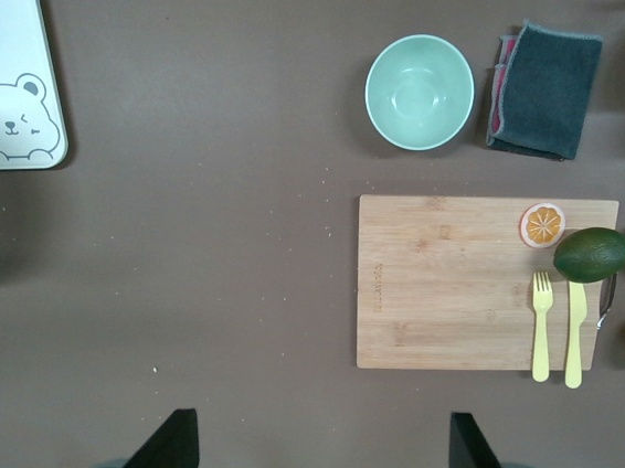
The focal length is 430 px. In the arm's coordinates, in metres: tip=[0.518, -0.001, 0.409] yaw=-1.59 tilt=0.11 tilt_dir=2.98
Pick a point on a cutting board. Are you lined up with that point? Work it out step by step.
Cutting board: pixel (447, 265)
Spot straight below the gripper: (349, 241)
Error right in the image: about 0.127 m
Error up in the image: about -0.030 m
Image right, in the arm's axes = (cos(yaw), sin(yaw)) = (cos(-1.59), sin(-1.59)) = (-0.019, -1.000)
Image up, in the arm's axes = (-sin(yaw), cos(yaw)) = (1.000, -0.019)
Move = error right * image right + error up * image up = 0.127 * (-0.019, -1.000) + (-0.030) * (1.000, -0.019) = (-0.032, -0.126) m
Target = tip + move = (0.518, -0.001) + (-0.032, -0.126) = (0.486, -0.127) m
Distance to move = sqrt((-0.032)^2 + (-0.126)^2) = 0.130 m
Lined up (within 0.02 m)? 0.130 >= 0.02, so no
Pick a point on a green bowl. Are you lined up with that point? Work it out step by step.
Green bowl: pixel (421, 77)
Spot straight below the gripper: (349, 241)
Error right in the image: about 0.086 m
Error up in the image: about 0.197 m
Image right, in the arm's axes = (cos(yaw), sin(yaw)) = (cos(-1.59), sin(-1.59)) = (-0.019, -1.000)
Image up, in the arm's axes = (-sin(yaw), cos(yaw)) = (1.000, -0.019)
Move = error right * image right + error up * image up = 0.086 * (-0.019, -1.000) + 0.197 * (1.000, -0.019) = (0.195, -0.090) m
Target = tip + move = (0.518, -0.001) + (0.195, -0.090) = (0.713, -0.091) m
Distance to move = sqrt(0.195^2 + (-0.090)^2) = 0.215 m
Lined up (within 0.02 m)? 0.215 >= 0.02, so no
